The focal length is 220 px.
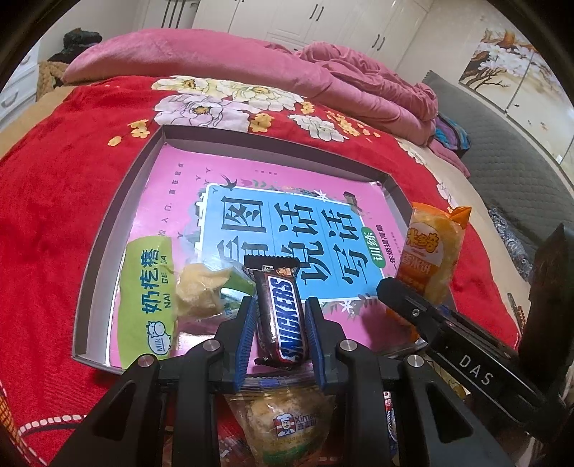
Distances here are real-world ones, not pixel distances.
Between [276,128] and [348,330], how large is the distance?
26.7 centimetres

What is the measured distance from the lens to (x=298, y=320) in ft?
0.412

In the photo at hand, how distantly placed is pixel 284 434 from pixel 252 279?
9.3 centimetres

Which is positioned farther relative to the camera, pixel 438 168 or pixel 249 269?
pixel 438 168

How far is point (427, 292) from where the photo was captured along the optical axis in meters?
0.125

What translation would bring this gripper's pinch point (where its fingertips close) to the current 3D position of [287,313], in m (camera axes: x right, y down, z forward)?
(0.003, 0.005, -0.004)

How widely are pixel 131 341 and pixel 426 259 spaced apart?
0.611ft

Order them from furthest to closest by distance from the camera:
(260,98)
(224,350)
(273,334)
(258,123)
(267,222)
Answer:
(260,98)
(258,123)
(267,222)
(273,334)
(224,350)

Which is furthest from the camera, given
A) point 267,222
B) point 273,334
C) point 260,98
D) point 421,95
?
point 421,95

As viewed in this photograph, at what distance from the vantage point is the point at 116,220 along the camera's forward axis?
0.124m

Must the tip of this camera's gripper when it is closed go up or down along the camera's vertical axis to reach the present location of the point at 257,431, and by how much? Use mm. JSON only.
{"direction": "down", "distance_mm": 43}

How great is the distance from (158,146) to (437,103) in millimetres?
1154

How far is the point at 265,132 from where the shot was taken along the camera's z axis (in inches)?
10.79

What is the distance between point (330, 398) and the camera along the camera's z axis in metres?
0.092

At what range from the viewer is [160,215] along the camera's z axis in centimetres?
15.8

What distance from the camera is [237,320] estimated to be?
0.314 feet

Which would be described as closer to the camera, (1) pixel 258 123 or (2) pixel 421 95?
(1) pixel 258 123

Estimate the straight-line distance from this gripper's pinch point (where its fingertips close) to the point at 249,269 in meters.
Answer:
0.032

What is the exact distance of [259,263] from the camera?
0.148 meters

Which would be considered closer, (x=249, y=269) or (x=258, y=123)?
(x=249, y=269)

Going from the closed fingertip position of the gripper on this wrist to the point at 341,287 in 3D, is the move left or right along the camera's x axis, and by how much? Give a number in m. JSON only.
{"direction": "right", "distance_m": 0.049}

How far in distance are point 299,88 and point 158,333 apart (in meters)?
0.587

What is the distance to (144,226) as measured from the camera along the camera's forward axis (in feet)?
0.481

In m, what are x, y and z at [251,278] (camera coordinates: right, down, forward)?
(-0.020, 0.021, 0.139)

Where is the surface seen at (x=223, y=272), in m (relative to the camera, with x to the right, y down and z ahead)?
(-0.034, 0.015, 0.123)

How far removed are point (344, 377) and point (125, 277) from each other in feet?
0.418

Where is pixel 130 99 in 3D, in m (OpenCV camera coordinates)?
(-0.250, -0.240, 0.237)
